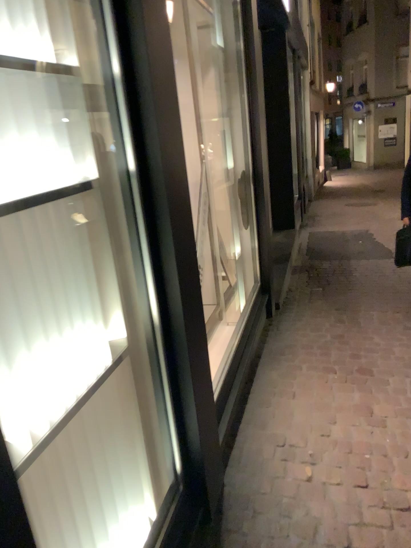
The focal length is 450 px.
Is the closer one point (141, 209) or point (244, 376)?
point (141, 209)

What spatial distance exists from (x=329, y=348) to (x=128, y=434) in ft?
4.97

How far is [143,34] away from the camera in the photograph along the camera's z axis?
4.20ft

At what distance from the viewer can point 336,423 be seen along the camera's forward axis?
2.23 meters

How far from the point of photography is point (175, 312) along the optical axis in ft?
4.86

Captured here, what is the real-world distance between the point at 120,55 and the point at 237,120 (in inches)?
82.9

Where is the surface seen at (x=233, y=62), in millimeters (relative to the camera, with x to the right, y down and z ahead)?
(198, -1415, 3111)

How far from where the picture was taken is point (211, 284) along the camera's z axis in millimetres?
3646

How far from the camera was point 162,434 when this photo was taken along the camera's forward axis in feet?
5.22

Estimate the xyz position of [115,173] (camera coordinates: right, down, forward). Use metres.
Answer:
(-0.27, -0.29, 1.39)

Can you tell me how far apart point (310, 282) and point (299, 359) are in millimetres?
1745

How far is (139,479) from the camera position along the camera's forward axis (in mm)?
2035

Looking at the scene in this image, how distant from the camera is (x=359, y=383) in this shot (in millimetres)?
2582

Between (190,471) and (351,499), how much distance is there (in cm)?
65

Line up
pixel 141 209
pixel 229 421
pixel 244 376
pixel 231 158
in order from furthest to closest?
pixel 231 158
pixel 244 376
pixel 229 421
pixel 141 209

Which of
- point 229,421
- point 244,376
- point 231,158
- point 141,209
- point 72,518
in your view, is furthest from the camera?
point 231,158

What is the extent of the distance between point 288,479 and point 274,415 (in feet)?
1.58

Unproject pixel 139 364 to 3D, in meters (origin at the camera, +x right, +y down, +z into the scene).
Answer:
(-0.22, 0.33, 1.54)

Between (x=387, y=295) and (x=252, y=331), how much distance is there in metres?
1.71

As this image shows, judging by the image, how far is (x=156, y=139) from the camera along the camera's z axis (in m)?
1.32

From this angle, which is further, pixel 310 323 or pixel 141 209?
pixel 310 323

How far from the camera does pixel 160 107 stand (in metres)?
1.36
